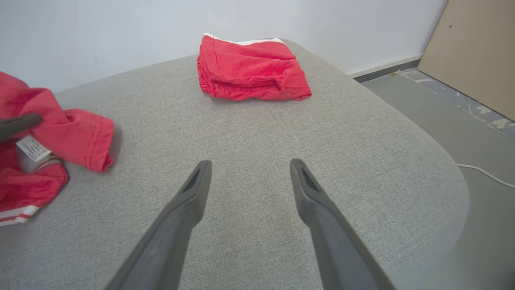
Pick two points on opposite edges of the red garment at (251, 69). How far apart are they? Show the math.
Real span: about 15.4 cm
Edges: (197, 66), (303, 72)
Span in the image = sqrt((303 - 197)^2 + (72 - 66)^2) = 106 px
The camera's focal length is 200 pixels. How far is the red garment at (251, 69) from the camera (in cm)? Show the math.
Depth = focal length * real span / span in the image = 200 * 15.4 / 106 = 29.1 cm
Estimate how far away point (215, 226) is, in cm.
18.0
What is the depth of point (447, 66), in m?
0.80
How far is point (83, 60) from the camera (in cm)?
49.4
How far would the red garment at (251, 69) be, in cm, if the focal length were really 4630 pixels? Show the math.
Depth = focal length * real span / span in the image = 4630 * 15.4 / 106 = 672.7 cm
